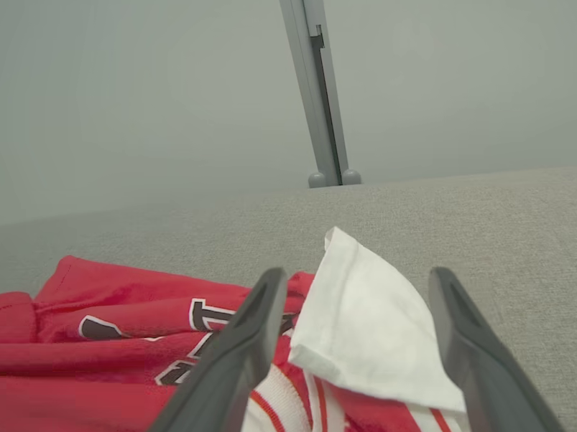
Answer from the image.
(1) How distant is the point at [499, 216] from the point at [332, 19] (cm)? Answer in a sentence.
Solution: Between the point at [332, 19] and the point at [499, 216], the distance is 46.3 cm.
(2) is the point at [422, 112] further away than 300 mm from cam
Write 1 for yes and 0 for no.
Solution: 1
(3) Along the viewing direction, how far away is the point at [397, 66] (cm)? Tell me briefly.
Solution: The point at [397, 66] is at a depth of 61.0 cm.
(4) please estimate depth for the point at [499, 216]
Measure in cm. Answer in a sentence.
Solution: The point at [499, 216] lies at roughly 28.8 cm from the camera.
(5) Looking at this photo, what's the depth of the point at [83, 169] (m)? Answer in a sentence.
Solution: The estimated depth of the point at [83, 169] from the camera is 0.889 m.
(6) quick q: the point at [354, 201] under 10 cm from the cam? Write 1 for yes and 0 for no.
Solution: 0
